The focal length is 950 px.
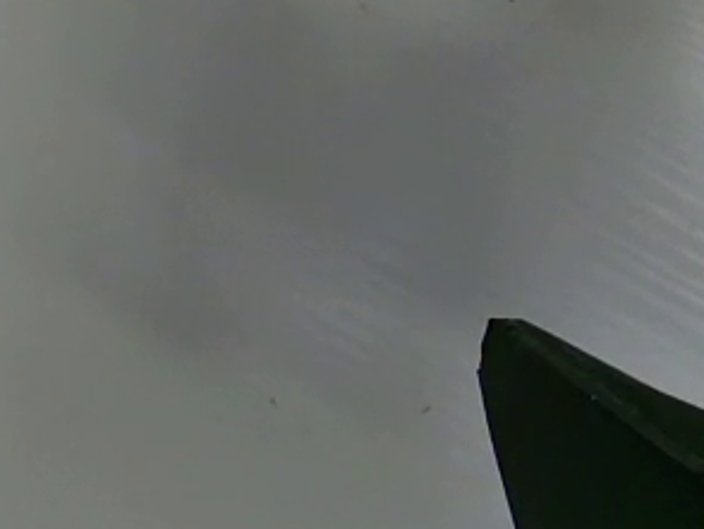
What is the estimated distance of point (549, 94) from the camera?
21.5 cm

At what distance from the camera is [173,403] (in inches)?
10.39

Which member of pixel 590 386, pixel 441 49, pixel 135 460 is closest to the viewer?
pixel 590 386

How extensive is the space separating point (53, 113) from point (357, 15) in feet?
0.282

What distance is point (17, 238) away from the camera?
0.843 feet

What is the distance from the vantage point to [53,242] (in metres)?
0.255

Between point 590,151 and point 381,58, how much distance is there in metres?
0.051

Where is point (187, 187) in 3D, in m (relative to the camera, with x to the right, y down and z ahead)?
(-0.043, -0.020, 0.240)

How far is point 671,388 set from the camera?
0.232 metres

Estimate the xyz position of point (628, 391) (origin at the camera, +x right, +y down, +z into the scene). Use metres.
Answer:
(0.031, 0.014, 0.114)

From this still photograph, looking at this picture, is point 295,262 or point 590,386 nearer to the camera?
point 590,386

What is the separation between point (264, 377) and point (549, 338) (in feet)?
0.427

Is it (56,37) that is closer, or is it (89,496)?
(56,37)

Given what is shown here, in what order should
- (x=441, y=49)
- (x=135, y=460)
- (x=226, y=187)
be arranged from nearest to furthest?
1. (x=441, y=49)
2. (x=226, y=187)
3. (x=135, y=460)

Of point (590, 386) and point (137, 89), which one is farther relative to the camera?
point (137, 89)

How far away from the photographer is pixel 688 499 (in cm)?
9.2

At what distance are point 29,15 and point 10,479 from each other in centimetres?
14.5

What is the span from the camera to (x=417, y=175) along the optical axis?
8.94 inches

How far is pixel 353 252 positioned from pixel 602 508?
0.434ft

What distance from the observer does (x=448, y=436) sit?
0.816ft

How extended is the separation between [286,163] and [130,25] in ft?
0.173

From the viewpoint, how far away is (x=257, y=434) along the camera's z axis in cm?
26.1

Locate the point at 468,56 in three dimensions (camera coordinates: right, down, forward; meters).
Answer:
(0.026, -0.047, 0.215)
